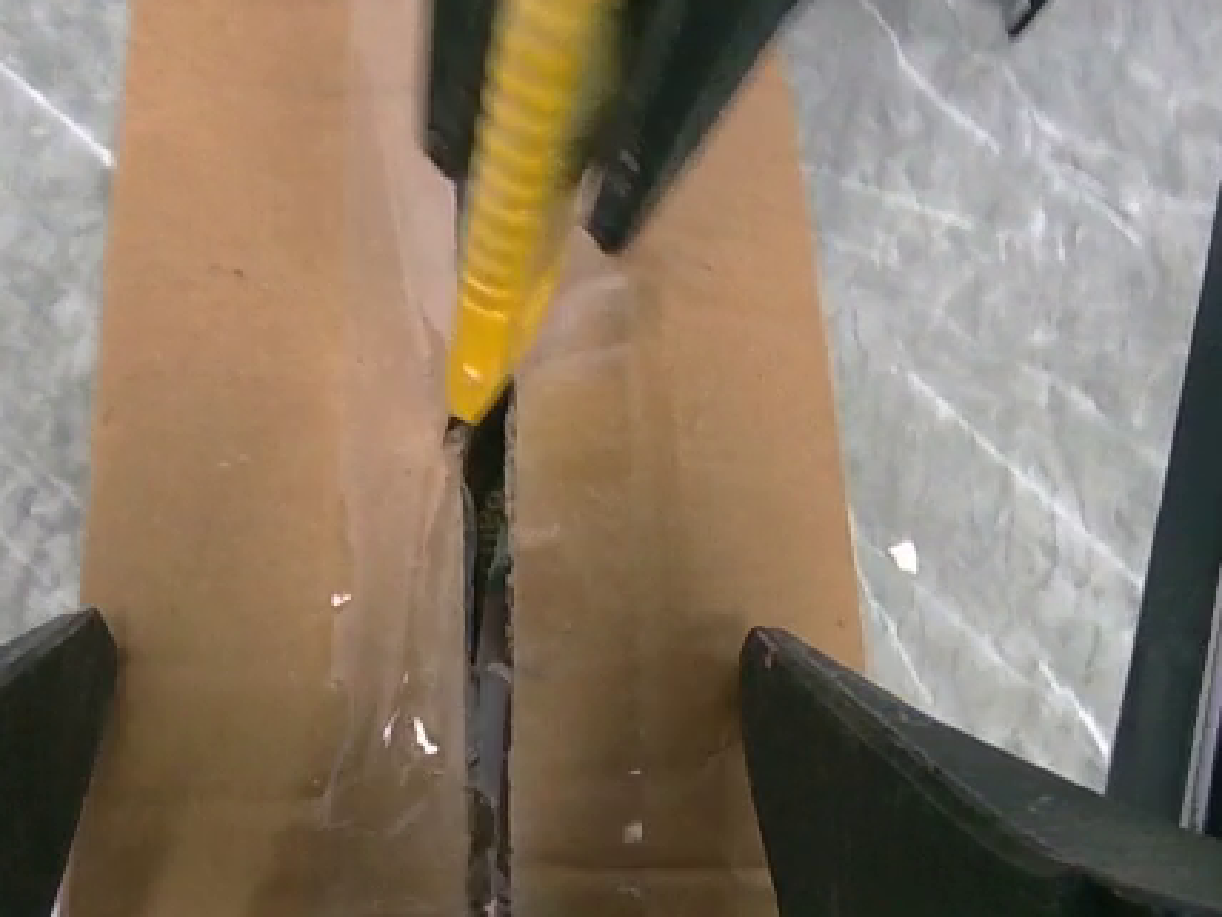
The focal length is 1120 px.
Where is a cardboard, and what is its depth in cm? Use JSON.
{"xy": [269, 881], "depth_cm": 14.3}
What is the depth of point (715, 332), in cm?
17.0
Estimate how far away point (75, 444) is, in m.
0.302
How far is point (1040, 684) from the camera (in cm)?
31.7
